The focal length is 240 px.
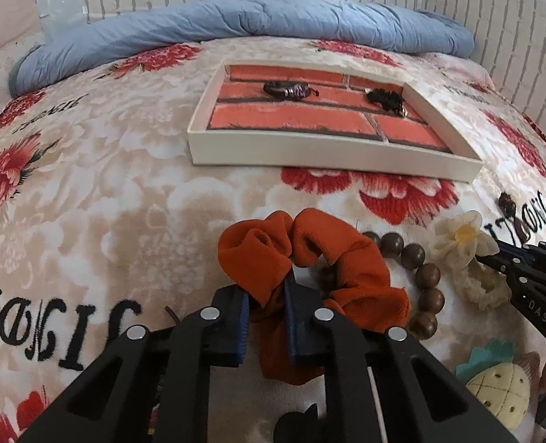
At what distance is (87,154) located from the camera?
8.34 inches

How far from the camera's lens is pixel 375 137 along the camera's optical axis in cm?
25.4

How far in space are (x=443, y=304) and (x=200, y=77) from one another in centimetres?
44.9

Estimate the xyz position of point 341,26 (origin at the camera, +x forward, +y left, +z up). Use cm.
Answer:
(59.1, -23.9, 65.3)

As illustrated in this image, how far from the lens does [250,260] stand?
0.317 ft

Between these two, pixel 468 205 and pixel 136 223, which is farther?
pixel 468 205

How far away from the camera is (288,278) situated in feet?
0.329

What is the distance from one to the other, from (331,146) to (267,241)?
0.123m

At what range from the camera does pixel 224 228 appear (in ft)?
0.557

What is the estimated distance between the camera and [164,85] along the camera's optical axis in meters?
0.327

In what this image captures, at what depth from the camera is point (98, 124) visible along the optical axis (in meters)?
0.256

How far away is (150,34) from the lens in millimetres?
491

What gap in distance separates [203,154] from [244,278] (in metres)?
0.135

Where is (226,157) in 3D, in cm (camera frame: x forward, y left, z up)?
(19.8, 4.0, 5.5)

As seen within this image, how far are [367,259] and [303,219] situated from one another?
0.038 meters

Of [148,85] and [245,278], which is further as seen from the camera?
[148,85]

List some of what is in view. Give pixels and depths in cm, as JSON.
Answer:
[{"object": "orange scrunchie", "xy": [328, 257], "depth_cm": 11.2}, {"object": "blue quilt", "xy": [250, 28], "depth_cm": 57.2}]

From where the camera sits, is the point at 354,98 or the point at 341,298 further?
the point at 354,98
